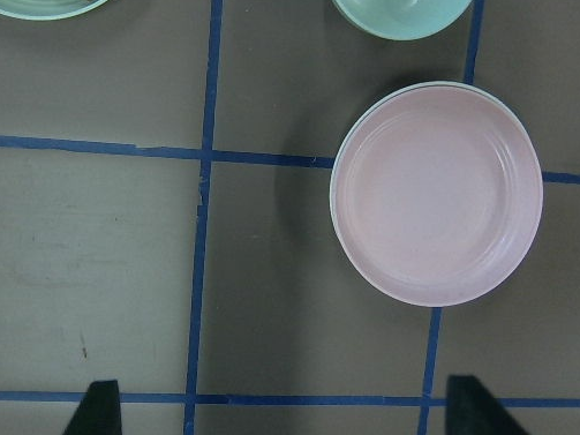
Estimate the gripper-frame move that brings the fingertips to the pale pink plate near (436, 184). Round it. 7 inches to the right, 1 inch up, 14 inches forward
